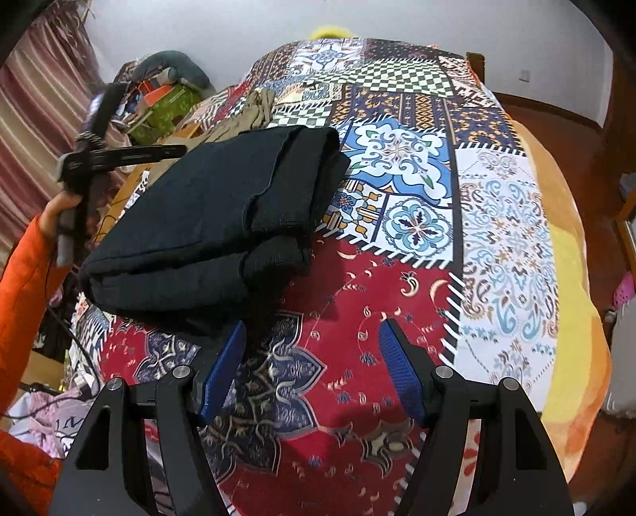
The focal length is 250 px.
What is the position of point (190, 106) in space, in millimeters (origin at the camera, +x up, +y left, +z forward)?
(1128, 860, 1343)

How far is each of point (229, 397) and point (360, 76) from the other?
51.9 cm

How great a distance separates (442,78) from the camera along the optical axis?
1.036 feet

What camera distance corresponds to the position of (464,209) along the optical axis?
190mm

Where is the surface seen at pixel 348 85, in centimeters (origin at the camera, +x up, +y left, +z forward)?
(30.3, -6.5, 33.5)

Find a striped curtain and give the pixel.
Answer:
(44, 91)

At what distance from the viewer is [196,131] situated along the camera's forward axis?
2.444ft

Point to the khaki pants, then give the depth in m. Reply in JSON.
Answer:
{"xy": [254, 107], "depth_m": 0.366}

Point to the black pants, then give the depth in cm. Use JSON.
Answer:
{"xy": [215, 222], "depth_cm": 14.0}

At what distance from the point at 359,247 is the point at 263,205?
7.8cm

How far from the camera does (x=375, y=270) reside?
0.546 feet

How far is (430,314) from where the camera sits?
14.4cm

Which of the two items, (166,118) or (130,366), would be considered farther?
(166,118)

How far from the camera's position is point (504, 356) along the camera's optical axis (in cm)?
11.5

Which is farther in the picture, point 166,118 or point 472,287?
point 166,118

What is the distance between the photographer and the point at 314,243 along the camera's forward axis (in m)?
0.18

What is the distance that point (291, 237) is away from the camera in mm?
139

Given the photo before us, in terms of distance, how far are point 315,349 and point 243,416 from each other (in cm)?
5.3

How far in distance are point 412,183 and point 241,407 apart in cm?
23.2

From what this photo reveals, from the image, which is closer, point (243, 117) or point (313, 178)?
point (313, 178)
